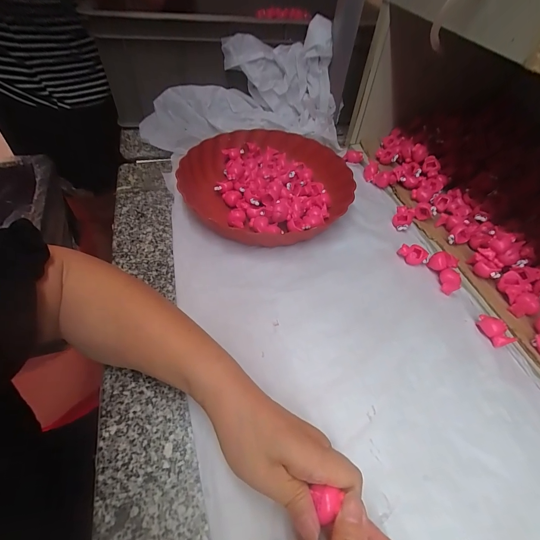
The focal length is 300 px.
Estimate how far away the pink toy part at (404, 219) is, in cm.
44.2
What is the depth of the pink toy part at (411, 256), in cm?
39.8
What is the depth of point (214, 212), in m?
0.445
